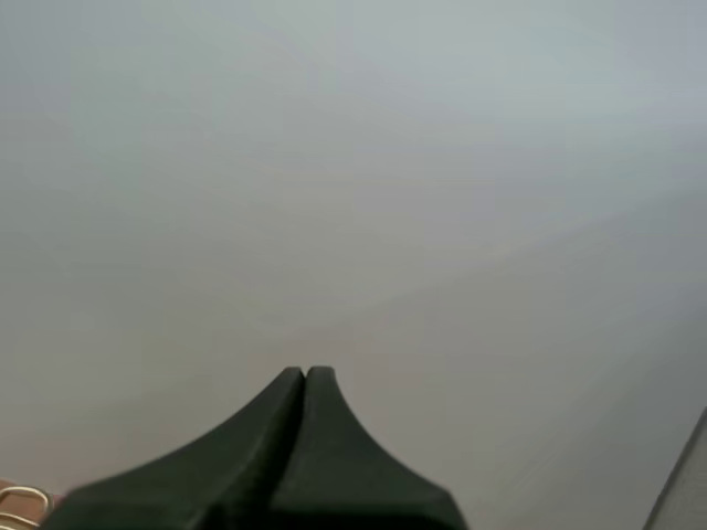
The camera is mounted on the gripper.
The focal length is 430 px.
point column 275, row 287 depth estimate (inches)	18.2
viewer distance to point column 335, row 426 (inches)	3.1
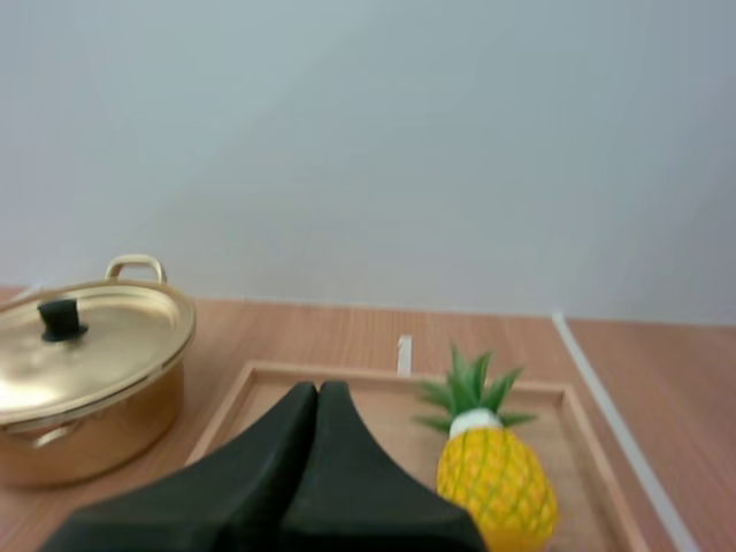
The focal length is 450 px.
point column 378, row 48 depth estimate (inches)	15.1
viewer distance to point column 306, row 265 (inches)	19.4
